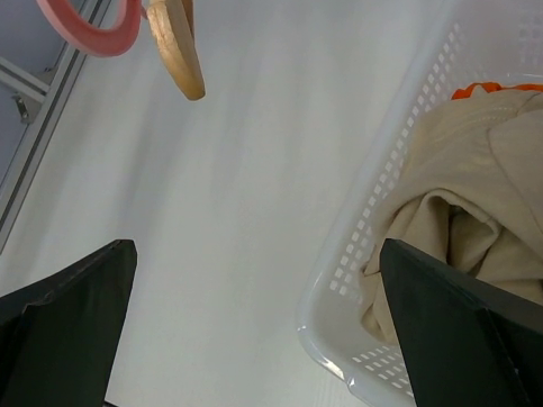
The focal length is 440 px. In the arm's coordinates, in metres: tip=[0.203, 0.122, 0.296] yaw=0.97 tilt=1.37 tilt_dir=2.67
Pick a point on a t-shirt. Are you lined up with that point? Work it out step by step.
T-shirt: at (504, 193)
Where the gripper would land, going straight down: (433, 339)
Gap right in the picture ≈ 0.077 m
Gap up in the picture ≈ 0.031 m
Picture right, in the arm's axes = (cos(yaw), sin(yaw)) = (cos(0.97), sin(0.97)) = (0.565, 0.825)
Picture up, in the arm's axes = (-sin(yaw), cos(yaw)) = (-0.825, 0.565)
Move = gap right × picture right + gap up × picture up = 0.077 × (0.565, 0.825) + 0.031 × (-0.825, 0.565) = (0.018, 0.081) m
Goal = tip + move = (0.203, 0.122) + (0.018, 0.081) = (0.221, 0.203) m
Length of the move = √(0.018² + 0.081²) = 0.083 m
Lined up (within 0.02 m)? 0.083 ≥ 0.02, so no
